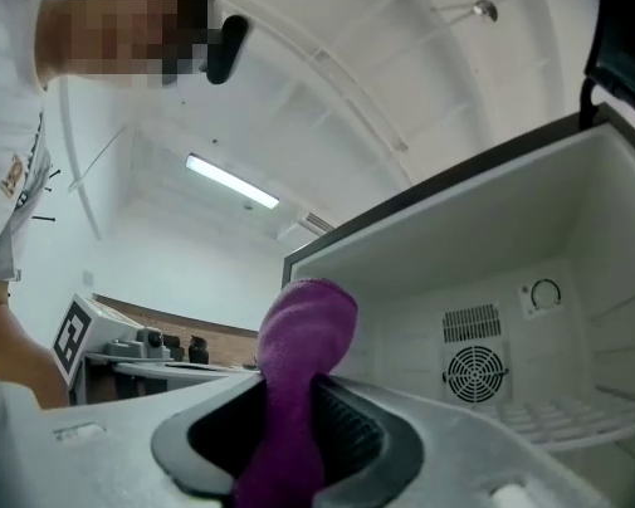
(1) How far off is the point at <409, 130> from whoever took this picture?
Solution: approximately 229.0 centimetres
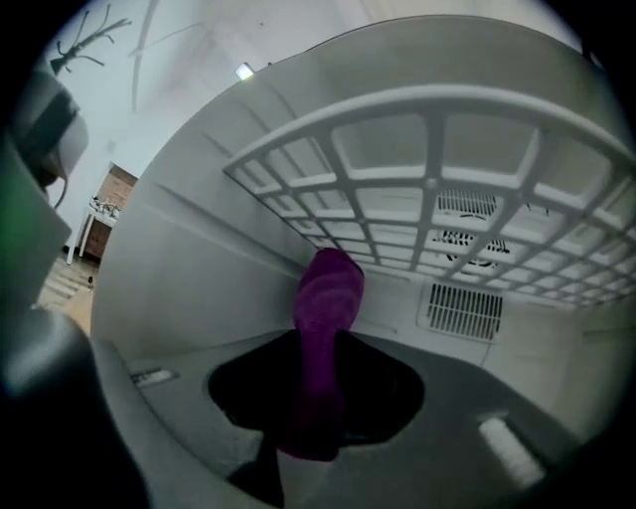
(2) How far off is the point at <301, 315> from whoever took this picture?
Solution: approximately 10.4 centimetres
